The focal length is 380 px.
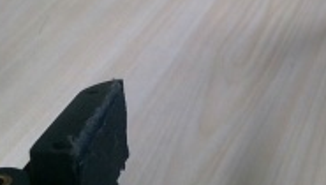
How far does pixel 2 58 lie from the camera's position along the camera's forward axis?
22.7cm

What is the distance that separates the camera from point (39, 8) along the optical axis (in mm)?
254

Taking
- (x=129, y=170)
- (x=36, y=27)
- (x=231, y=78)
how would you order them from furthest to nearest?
1. (x=36, y=27)
2. (x=231, y=78)
3. (x=129, y=170)

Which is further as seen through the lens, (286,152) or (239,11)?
(239,11)

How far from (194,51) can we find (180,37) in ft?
0.047

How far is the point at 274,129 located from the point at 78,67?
0.113 m

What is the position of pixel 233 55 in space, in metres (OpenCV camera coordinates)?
(0.043, -0.022, 0.225)

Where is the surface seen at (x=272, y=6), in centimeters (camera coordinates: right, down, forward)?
(7.5, -5.9, 25.3)

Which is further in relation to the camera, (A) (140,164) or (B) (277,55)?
(B) (277,55)

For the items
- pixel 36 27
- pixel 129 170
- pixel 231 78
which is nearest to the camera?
pixel 129 170

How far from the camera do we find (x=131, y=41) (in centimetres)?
23.4

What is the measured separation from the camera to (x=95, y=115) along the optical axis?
0.280 ft

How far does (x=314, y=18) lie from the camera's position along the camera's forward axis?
245 mm

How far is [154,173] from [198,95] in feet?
0.165

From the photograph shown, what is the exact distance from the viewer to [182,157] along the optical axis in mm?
185

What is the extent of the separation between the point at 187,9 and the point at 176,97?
7.3cm

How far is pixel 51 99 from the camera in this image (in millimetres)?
208

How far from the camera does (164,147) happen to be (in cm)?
18.9

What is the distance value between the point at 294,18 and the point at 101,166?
0.659 feet

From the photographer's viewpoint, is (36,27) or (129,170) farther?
(36,27)

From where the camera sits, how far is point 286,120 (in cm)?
19.6

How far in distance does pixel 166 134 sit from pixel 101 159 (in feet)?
0.359

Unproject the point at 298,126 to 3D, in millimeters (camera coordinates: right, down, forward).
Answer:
(71, 18, 194)
